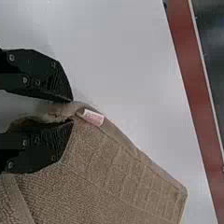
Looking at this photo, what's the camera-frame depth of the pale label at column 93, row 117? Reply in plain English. The z-distance from the camera to the pale label at column 93, row 117 is 232mm.
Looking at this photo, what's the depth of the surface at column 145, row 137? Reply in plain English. The z-distance from the camera to the surface at column 145, row 137 is 299mm.
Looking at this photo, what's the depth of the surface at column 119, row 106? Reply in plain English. The z-distance from the camera to the surface at column 119, row 106 is 266mm.
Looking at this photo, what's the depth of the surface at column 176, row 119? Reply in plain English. The z-distance from the camera to the surface at column 176, row 119 is 373mm.
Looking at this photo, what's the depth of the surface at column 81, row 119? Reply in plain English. The z-distance from the camera to the surface at column 81, row 119 is 226mm.
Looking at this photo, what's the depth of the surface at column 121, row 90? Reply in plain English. The z-distance from the camera to the surface at column 121, row 90 is 270mm.
